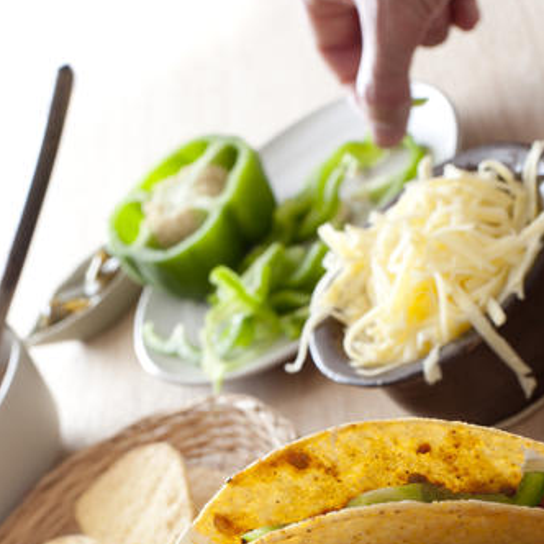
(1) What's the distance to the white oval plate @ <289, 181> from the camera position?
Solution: 1.037m
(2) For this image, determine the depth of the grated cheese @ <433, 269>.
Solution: 0.771m
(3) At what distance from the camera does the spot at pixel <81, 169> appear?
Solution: 1.272m
